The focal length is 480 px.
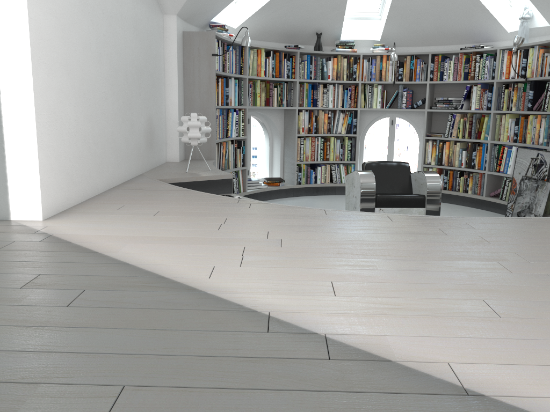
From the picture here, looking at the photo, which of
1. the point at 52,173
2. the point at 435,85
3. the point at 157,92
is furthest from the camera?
the point at 435,85

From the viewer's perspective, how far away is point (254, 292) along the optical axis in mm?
1555

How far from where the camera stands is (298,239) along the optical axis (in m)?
2.18

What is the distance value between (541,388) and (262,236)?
1356 mm

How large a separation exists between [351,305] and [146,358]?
2.07 ft

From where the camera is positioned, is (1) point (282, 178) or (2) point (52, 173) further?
(1) point (282, 178)

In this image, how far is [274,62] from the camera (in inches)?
252

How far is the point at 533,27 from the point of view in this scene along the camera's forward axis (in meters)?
5.65

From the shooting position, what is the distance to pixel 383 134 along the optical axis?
31.3 meters

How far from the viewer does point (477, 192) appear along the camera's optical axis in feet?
20.7

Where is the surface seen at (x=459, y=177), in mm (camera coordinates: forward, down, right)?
(6532, -191, 2531)

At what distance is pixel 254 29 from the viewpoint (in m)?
6.24

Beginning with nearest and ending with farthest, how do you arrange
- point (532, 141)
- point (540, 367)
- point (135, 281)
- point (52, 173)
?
point (540, 367) < point (135, 281) < point (52, 173) < point (532, 141)

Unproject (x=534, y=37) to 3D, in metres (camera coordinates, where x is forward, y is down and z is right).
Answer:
(5.80, -1.88, 3.16)

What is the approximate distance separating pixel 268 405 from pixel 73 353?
512mm

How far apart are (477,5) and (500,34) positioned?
21.6 inches

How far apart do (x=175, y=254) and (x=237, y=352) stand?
0.83 meters

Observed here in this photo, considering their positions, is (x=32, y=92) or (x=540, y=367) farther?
(x=32, y=92)

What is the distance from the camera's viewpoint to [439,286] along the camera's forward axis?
1.64m

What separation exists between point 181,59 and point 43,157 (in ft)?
9.34

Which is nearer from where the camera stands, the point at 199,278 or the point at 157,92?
the point at 199,278

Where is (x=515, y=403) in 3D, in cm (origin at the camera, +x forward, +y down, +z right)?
(99, 44, 50)

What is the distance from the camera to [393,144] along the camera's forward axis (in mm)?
7301
